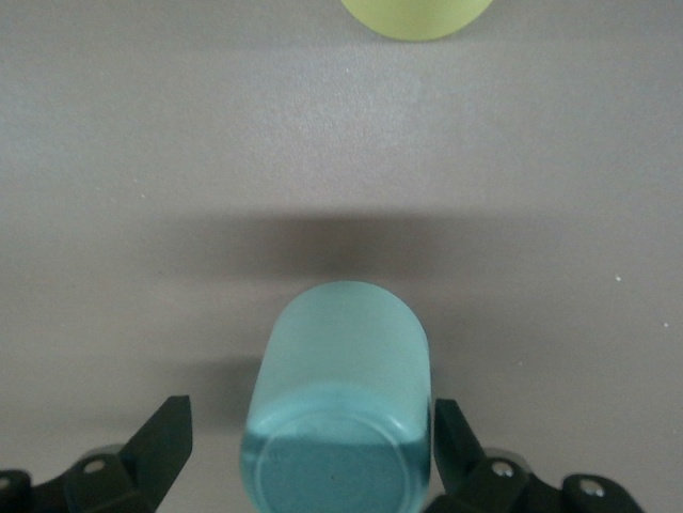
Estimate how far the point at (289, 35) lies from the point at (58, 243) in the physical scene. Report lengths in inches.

From the point at (58, 243) to the point at (289, 35) it is 5.7 inches.

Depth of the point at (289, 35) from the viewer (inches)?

The z-distance from the camera to the point at (289, 35) is 6.8 inches.

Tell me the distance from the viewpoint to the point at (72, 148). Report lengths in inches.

The point at (72, 148) is at a depth of 7.3 inches.

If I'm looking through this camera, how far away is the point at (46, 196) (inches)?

The point at (46, 196) is at a depth of 7.5 inches.

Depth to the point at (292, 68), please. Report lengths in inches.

The z-distance from the camera to the point at (292, 68) is 6.9 inches.

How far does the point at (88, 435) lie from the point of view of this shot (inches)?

The point at (88, 435) appears at a camera distance of 8.4 inches.

